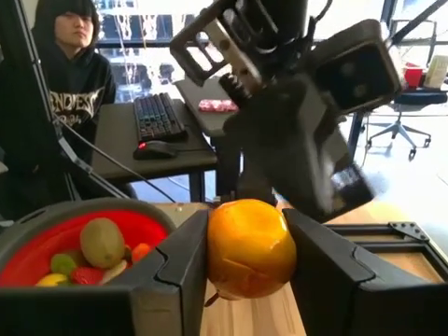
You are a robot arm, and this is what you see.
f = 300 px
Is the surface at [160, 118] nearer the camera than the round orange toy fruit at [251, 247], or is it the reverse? the round orange toy fruit at [251, 247]
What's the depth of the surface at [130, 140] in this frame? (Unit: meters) 0.978 meters
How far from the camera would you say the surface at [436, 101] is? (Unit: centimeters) 257.3 centimeters
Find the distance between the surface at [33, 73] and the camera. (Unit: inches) 17.7 inches
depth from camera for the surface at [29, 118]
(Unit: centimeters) 48.1 centimeters
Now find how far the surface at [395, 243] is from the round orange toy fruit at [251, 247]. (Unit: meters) 0.682 meters
